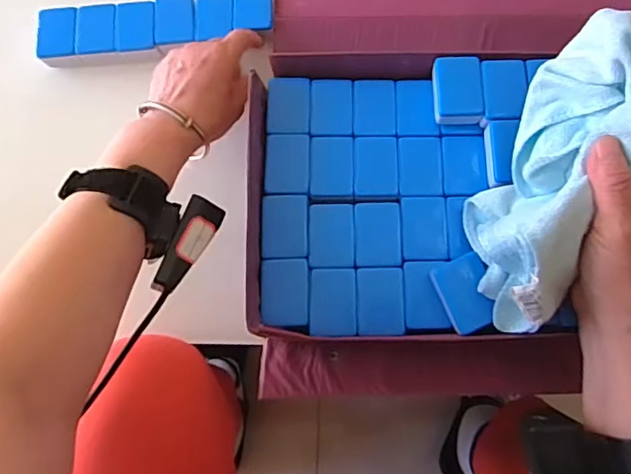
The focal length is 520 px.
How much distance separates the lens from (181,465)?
405 mm

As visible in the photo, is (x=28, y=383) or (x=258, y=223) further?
(x=258, y=223)

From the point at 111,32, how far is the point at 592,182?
0.43 metres

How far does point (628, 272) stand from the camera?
0.29m

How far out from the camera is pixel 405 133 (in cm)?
42.0

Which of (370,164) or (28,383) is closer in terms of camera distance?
(28,383)

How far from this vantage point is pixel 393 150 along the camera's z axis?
421 millimetres

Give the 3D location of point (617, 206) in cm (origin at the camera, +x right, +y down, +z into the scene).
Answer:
(17.2, -1.7, 28.5)

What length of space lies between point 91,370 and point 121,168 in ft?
0.42

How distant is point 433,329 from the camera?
397 millimetres

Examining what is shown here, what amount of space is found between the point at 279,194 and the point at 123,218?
0.391 ft

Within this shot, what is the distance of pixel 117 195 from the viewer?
0.35 metres

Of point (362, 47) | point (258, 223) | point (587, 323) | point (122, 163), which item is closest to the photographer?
point (587, 323)

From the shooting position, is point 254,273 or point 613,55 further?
point 254,273

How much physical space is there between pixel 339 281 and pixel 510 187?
145mm

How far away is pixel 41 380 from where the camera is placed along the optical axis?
0.29 m

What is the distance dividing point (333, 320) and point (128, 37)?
31.8cm

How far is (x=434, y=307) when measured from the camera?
39.9cm

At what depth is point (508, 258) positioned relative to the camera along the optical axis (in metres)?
0.35

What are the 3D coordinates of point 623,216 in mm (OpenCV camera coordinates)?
(176, -12, 285)

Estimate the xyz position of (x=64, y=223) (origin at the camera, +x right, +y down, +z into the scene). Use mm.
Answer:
(-149, -10, 332)

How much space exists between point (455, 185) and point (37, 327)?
0.29 m

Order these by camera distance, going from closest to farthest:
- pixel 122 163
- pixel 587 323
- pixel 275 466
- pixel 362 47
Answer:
1. pixel 587 323
2. pixel 122 163
3. pixel 362 47
4. pixel 275 466
